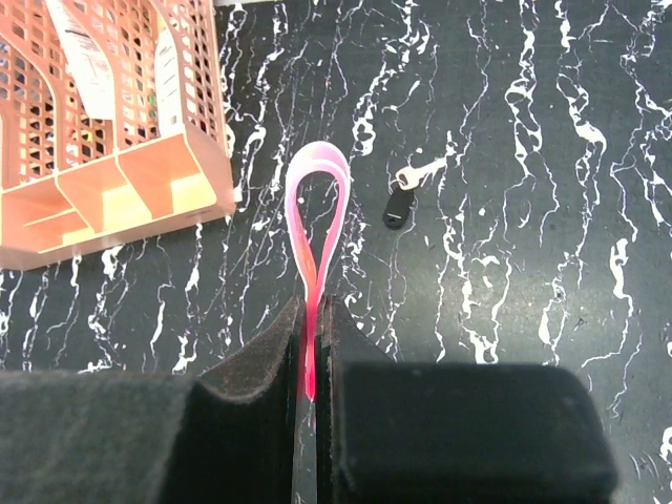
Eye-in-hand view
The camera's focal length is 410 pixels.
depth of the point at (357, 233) Maybe 431mm.
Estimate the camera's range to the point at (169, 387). 33mm from the camera.
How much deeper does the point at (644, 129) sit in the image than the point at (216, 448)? The point at (644, 129) is 330mm farther back.
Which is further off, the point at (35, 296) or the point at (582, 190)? The point at (35, 296) lies farther out.
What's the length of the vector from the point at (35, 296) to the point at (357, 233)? Close to 439mm.
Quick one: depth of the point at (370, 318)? The point at (370, 318) sits about 413mm away.
